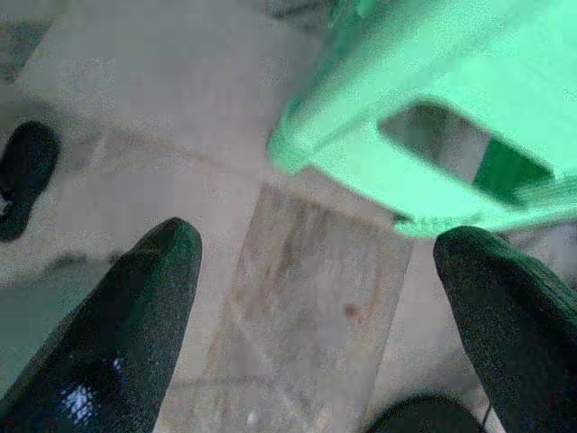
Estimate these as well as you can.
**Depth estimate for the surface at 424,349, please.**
~0.69 m

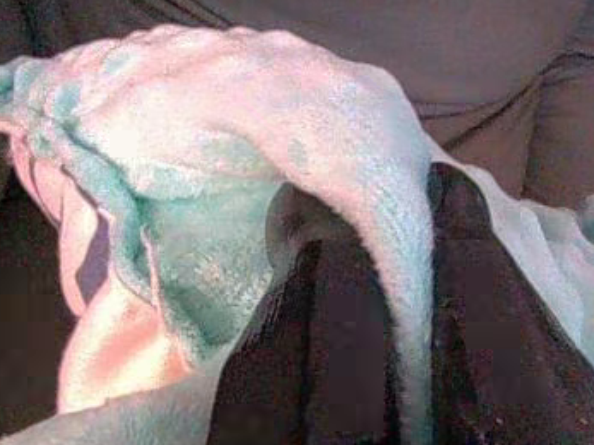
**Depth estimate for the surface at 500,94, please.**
~0.67 m

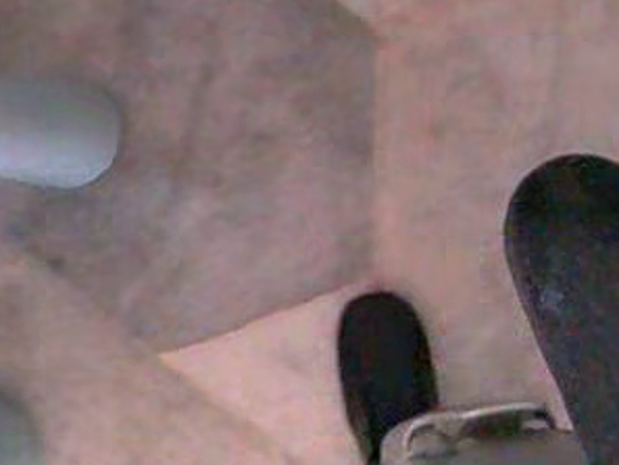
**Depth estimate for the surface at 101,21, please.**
~0.66 m

